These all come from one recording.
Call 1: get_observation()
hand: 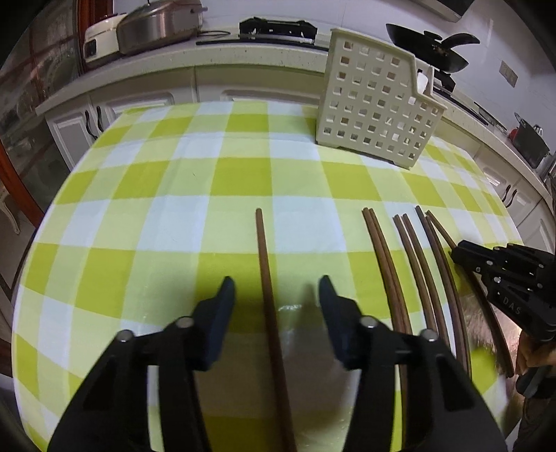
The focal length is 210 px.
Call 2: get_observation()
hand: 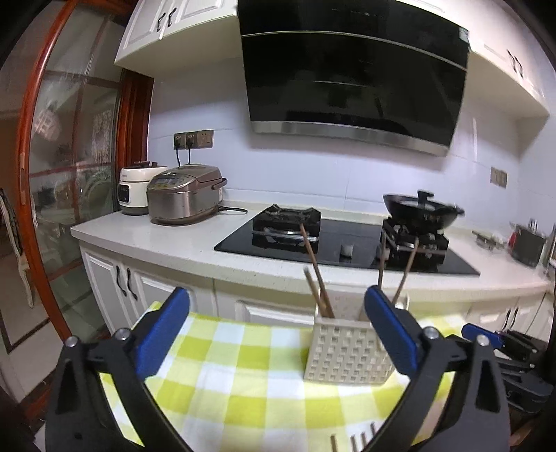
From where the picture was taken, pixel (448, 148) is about 27in away.
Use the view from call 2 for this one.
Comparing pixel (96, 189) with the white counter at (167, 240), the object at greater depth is pixel (96, 189).
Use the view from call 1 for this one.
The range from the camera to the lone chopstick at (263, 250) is 6in.
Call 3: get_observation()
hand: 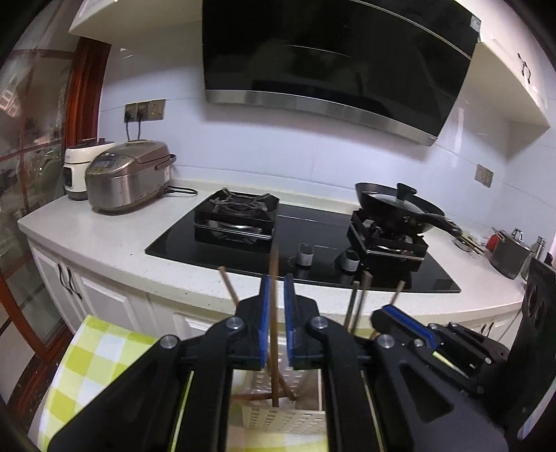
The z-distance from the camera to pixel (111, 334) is 11in.
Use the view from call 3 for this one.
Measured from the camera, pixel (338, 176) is 33in away.
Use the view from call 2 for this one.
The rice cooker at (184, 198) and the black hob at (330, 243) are 21in apart.
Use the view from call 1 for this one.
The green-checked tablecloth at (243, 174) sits 8in from the camera.
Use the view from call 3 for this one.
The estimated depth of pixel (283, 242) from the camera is 21in.
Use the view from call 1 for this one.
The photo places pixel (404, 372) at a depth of 4in.
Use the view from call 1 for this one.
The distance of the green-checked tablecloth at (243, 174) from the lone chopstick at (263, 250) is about 3in.
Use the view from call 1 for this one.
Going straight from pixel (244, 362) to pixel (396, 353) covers 3in.
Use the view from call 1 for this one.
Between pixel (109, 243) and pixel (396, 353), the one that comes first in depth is pixel (396, 353).
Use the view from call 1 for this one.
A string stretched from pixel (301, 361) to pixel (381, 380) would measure 3in.
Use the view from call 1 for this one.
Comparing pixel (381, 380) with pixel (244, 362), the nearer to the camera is pixel (381, 380).
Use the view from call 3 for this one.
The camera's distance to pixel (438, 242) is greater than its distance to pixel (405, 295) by 13in.
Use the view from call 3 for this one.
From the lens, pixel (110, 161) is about 19in away.
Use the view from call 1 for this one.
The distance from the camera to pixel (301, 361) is 5in.
